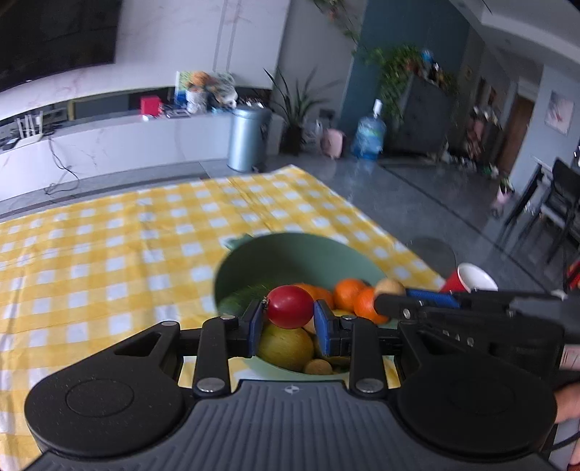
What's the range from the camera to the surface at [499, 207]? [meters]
Approximately 2.433 meters
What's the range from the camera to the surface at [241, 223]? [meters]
Approximately 0.475 meters
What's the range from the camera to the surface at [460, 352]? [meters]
Approximately 0.068 meters
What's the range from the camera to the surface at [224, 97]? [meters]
Approximately 1.659 meters
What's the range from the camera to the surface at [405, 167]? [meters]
Approximately 2.575 meters
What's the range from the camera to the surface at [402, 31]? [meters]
Approximately 2.014 meters
